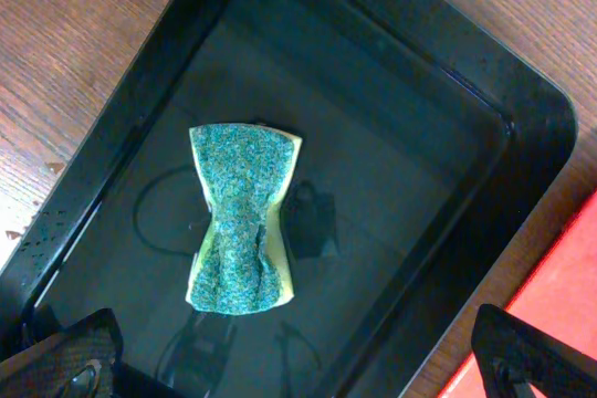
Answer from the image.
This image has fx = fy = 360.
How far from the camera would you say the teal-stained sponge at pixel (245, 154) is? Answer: 16.5 centimeters
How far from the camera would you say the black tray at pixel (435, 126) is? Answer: 20.2 centimeters
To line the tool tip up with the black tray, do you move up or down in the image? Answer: up
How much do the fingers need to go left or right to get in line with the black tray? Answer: 7.7 centimeters right
